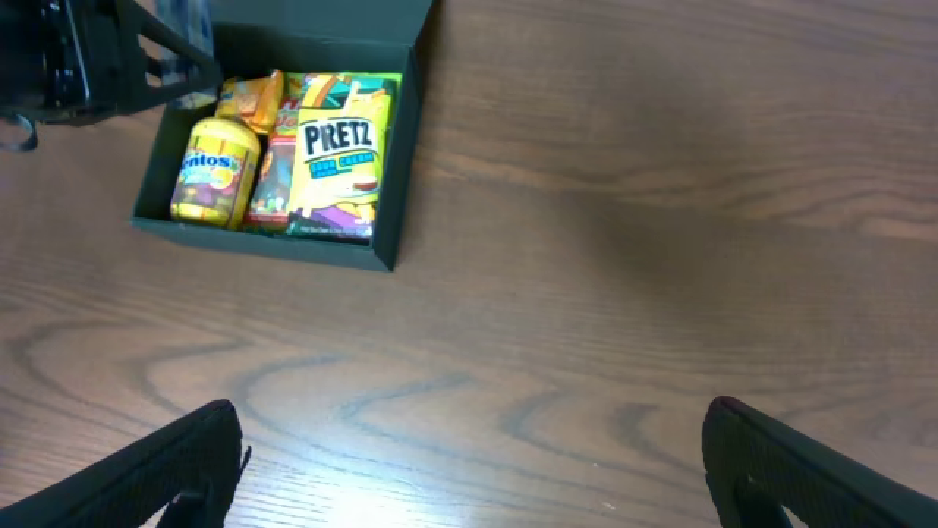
To center on the box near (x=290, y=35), the arm must translate left.
In the gripper frame, the vertical correction needed to align with the box is 7.9 cm up.
The forward offset of the box from the gripper's fingertips along the gripper's axis is 37.4 cm.
